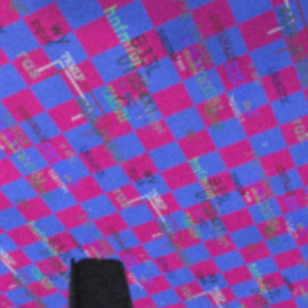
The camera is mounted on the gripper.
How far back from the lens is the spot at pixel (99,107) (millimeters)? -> ~416 millimeters
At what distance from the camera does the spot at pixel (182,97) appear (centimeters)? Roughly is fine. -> ~42 centimeters
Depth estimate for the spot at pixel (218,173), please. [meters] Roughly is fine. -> ~0.48 meters
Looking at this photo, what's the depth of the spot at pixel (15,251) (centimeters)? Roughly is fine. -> ~51 centimeters
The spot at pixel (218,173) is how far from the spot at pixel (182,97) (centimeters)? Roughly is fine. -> ~9 centimeters
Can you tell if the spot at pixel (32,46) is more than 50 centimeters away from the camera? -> No
